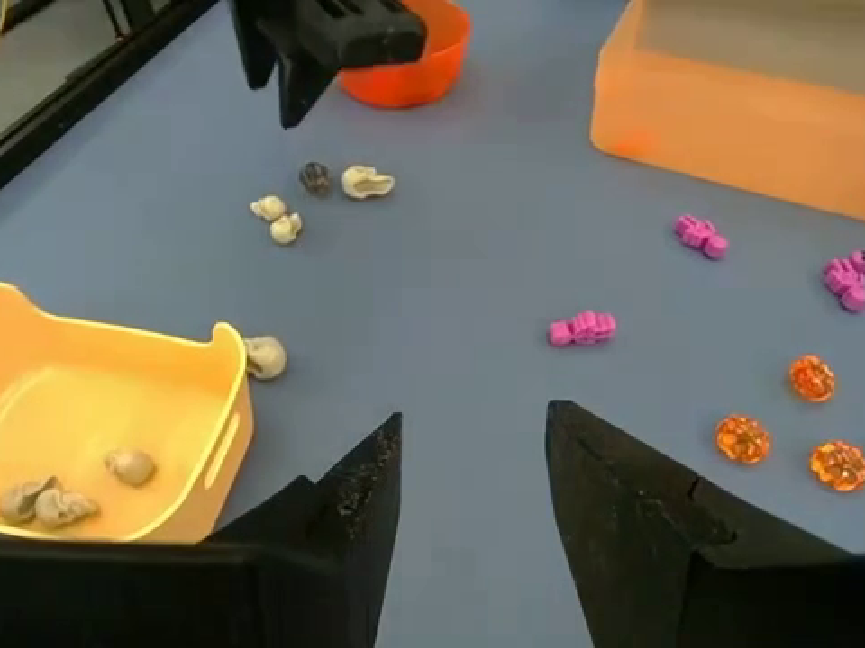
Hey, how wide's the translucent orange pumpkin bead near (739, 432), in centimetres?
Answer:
2.5 cm.
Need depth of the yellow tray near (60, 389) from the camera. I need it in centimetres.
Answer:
30.2 cm.
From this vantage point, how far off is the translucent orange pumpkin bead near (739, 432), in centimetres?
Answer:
28.0 cm.
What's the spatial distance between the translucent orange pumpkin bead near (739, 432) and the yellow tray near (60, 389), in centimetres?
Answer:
34.2 cm.
